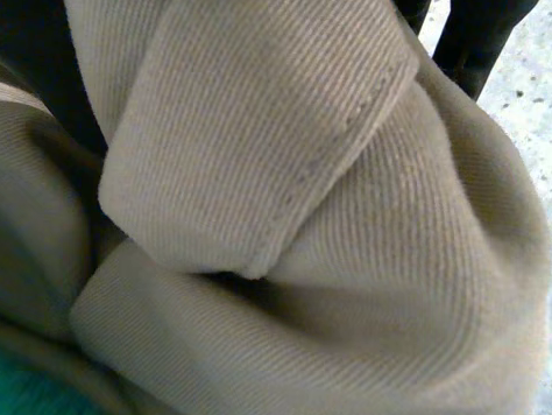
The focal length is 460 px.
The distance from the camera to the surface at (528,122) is 18.8 inches.
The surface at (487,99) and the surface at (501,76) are 1.2 inches apart.
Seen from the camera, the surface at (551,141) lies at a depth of 18.6 inches.
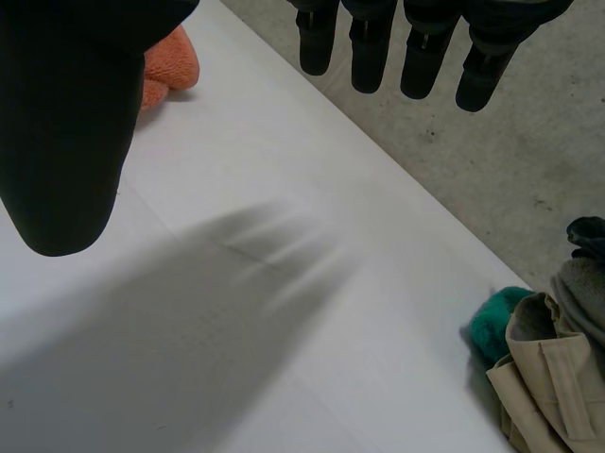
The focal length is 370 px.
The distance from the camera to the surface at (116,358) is 5.6 inches.
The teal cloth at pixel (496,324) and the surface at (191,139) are 11.4 inches apart.
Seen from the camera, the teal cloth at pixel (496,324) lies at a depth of 11.9 inches.
